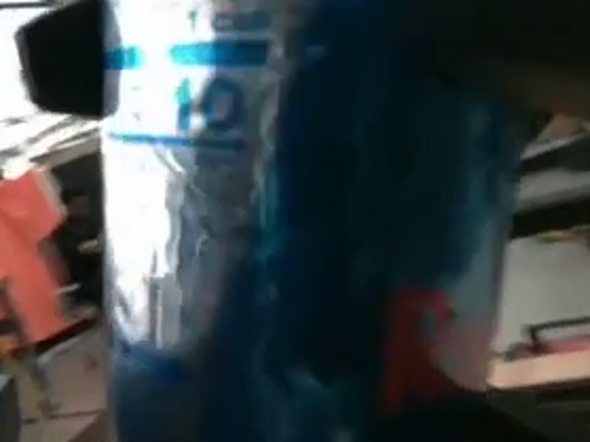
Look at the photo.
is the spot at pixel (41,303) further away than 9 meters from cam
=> No
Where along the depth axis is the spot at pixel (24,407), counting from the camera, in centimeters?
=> It's 423.7 centimeters away.
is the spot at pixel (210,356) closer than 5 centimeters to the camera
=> No
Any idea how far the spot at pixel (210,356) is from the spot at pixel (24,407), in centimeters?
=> My estimate is 468.1 centimeters.
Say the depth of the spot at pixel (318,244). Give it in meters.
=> Approximately 0.075 meters.
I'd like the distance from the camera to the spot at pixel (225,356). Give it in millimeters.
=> Its depth is about 79 millimeters.
